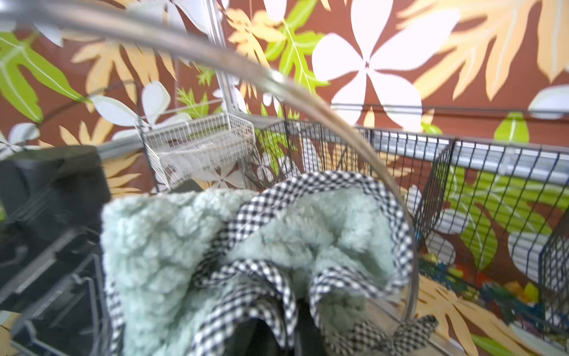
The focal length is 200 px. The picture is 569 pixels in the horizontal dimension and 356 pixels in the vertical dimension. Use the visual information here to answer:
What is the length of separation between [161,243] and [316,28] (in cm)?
43.5

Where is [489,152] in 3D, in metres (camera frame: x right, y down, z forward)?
(0.253, -0.028, 0.244)

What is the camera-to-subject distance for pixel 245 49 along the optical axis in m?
0.550

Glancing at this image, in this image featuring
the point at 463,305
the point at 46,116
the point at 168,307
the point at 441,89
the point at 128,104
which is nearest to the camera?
the point at 168,307

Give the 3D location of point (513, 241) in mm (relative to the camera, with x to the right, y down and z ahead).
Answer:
(329, 85, 285)

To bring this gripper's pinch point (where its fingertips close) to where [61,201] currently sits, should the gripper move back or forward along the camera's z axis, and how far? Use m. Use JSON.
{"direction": "forward", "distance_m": 0.092}

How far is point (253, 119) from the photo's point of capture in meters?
0.597

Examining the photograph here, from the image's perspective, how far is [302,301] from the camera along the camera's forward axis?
0.077 metres

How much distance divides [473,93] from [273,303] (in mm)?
341

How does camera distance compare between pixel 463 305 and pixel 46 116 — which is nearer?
pixel 463 305

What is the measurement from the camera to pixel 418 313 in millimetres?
456

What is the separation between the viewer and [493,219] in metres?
0.288

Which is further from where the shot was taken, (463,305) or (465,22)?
(463,305)

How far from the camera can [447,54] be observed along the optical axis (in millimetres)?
258

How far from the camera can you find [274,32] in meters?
0.452

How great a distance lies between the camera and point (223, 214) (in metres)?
0.068

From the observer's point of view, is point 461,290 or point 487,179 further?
point 487,179

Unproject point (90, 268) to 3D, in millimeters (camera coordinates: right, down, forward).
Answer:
(-141, 61, 145)

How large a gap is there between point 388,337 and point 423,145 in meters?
0.292

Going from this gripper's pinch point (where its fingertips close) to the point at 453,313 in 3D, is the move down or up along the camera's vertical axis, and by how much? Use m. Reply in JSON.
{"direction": "down", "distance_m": 0.201}

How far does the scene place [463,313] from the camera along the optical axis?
381 mm

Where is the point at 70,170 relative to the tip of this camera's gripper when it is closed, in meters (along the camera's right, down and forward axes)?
(-0.202, -0.057, 0.093)

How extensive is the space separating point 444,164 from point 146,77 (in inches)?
26.61

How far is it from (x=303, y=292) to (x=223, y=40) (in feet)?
2.331

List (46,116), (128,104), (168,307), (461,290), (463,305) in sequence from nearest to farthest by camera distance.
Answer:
(168,307)
(461,290)
(463,305)
(46,116)
(128,104)

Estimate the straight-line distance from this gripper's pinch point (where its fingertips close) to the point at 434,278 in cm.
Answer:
23.7

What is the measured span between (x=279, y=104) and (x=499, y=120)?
0.417 metres
